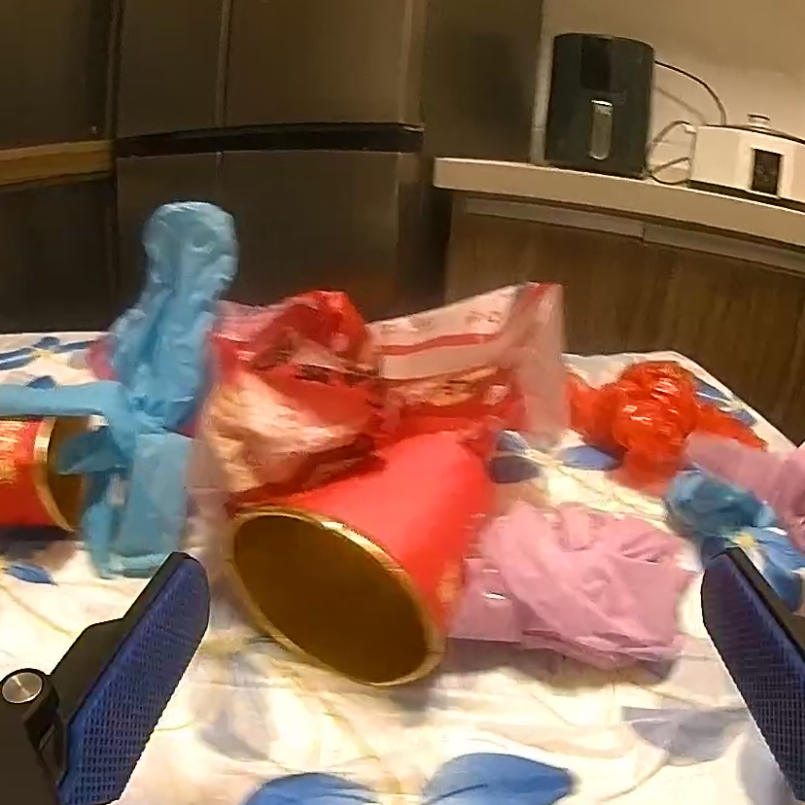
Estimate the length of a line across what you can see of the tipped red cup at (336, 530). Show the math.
Real span: about 7.3 cm
Endpoints: (246, 500), (460, 572)
Span in pixels = sqrt((460 - 246)^2 + (572 - 500)^2) = 226 px
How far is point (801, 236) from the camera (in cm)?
75.0
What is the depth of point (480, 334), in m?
0.294
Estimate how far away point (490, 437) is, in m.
0.241
